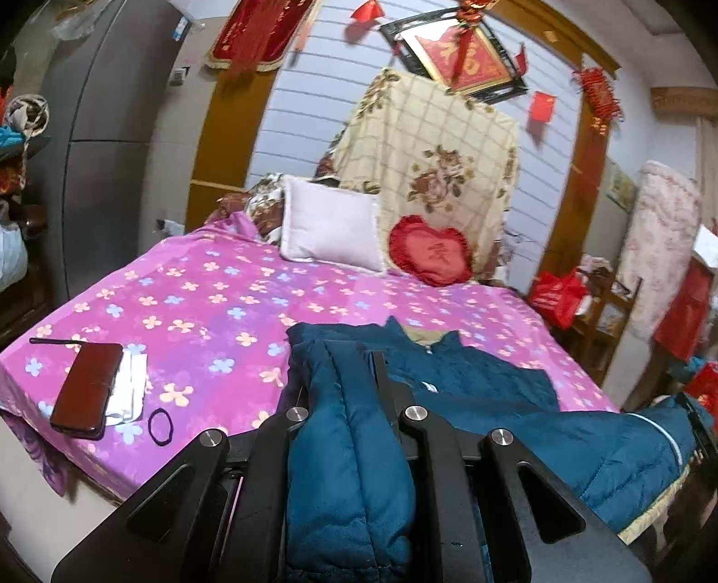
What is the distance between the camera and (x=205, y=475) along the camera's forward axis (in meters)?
0.050

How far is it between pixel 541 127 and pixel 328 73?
126.0 centimetres

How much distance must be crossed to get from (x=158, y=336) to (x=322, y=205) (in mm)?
804

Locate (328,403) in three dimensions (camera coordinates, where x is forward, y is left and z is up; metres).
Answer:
(0.085, 0.010, -0.036)

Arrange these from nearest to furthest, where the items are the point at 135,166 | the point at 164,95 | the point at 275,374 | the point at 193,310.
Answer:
the point at 275,374 → the point at 193,310 → the point at 135,166 → the point at 164,95

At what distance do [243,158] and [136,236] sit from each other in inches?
31.22

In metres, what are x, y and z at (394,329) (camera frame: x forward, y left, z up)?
(0.611, -0.077, -0.082)

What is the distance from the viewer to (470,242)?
1.381 meters

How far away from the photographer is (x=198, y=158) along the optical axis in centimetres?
122.0

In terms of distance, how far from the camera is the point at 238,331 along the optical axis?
18.95 inches

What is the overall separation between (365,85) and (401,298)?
1107mm

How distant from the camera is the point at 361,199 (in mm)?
1162

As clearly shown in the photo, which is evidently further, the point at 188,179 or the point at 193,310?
the point at 188,179

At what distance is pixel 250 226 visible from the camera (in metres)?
0.980

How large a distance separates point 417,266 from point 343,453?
1249mm

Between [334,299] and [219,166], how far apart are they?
108.2 centimetres

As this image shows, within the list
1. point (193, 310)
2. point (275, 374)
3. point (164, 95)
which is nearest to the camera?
point (275, 374)

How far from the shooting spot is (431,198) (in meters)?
1.297

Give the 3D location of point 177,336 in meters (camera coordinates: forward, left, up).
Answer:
(0.405, 0.310, -0.077)

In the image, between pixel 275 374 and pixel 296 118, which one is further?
pixel 296 118

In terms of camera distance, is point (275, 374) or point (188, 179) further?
point (188, 179)

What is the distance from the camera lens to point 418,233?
1321 millimetres

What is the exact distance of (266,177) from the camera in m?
1.206
